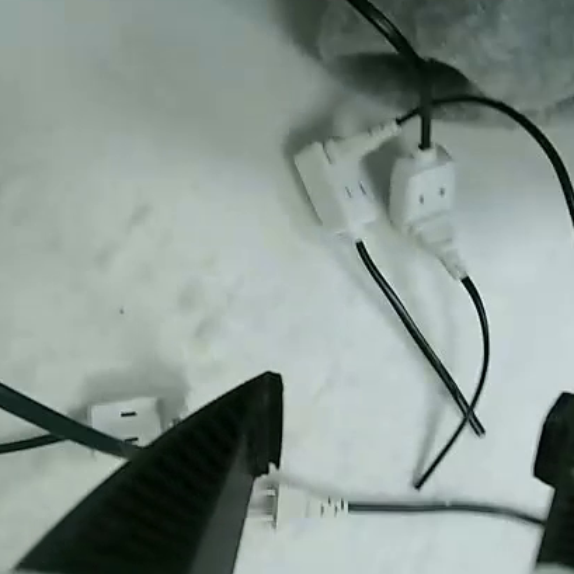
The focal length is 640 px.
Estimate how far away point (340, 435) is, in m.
0.342
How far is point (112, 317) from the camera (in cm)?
32.8
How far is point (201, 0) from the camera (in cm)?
37.0
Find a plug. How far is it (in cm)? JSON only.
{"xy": [421, 183], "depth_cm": 33.1}
